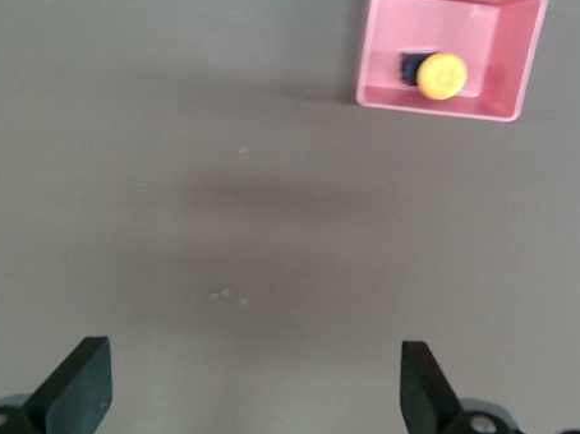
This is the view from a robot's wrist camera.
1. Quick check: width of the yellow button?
The yellow button: about 4.2 centimeters.
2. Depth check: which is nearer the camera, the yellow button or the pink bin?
Going with the yellow button.
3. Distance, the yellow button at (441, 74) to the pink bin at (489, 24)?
I get 11.3 centimeters.
